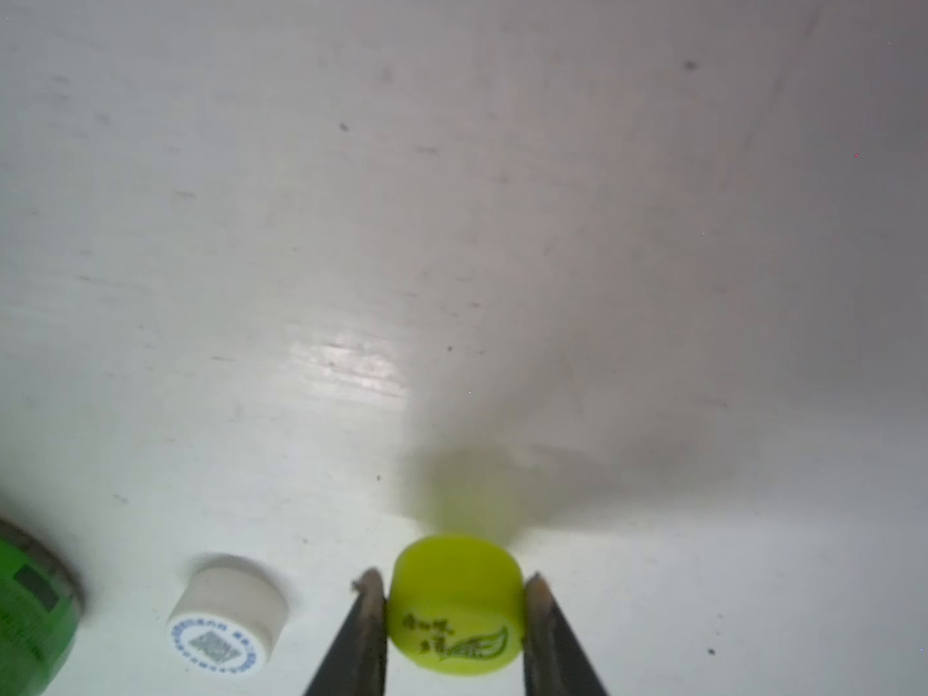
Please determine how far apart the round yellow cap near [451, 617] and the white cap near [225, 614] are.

7 centimeters

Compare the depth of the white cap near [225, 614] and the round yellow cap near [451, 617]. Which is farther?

The white cap

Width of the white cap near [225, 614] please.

3 centimeters

